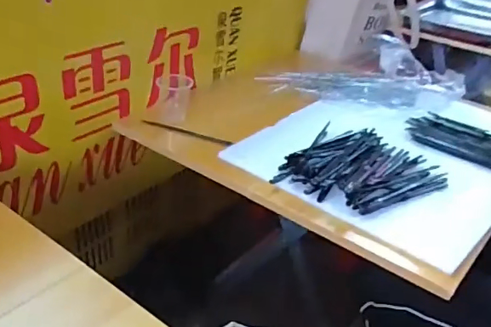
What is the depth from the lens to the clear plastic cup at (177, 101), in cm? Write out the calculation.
Edge pixels: (175, 74), (175, 122)
True size across the view ≈ 9.2 cm
Size in pixels = 122 − 74 = 48 px
Focal length ≈ 480 px
Depth = focal length × true size / size in pixels = 480 × 9.2 / 48 = 92.0 cm
